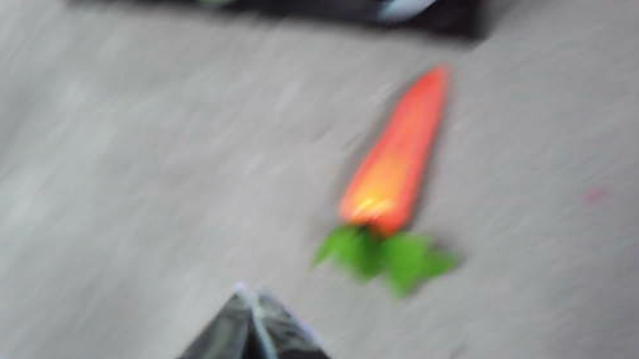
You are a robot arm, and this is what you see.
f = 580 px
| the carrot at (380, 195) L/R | right |
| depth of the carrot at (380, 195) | 0.367 m |
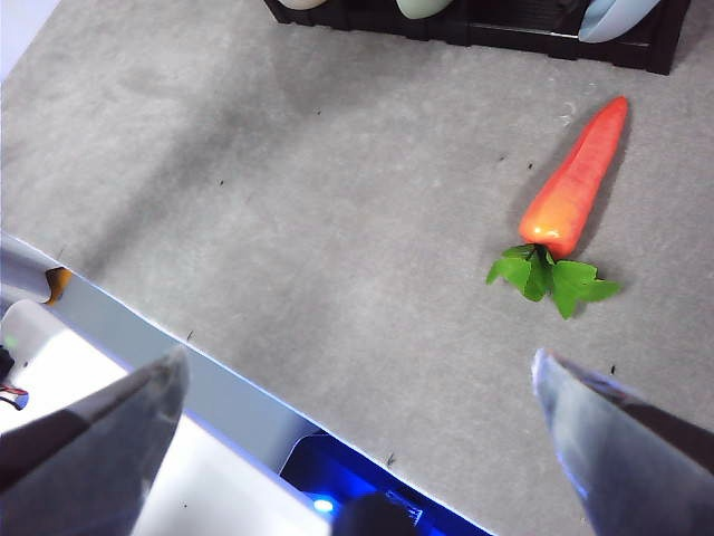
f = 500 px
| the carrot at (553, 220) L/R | right |
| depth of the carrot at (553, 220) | 0.341 m |
